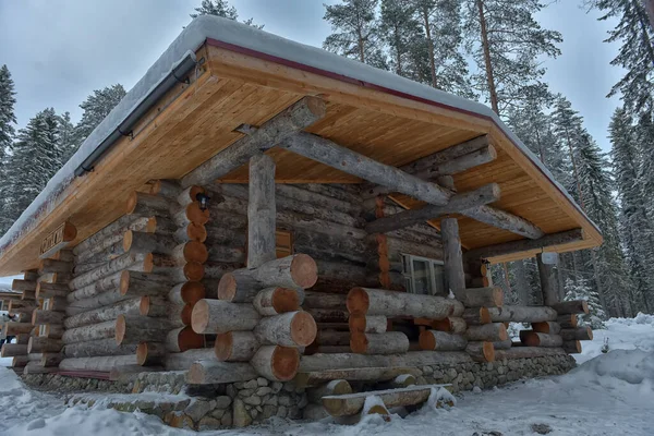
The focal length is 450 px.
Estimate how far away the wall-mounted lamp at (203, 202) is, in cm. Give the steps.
Edge pixels: (203, 192), (203, 210)
Real size ≈ 30.0 cm
Size in the image = 210 − 192 = 18 px
Distance from the camera = focal length × real size ÷ size in the image = 450 × 30.0 ÷ 18 = 750.0 cm
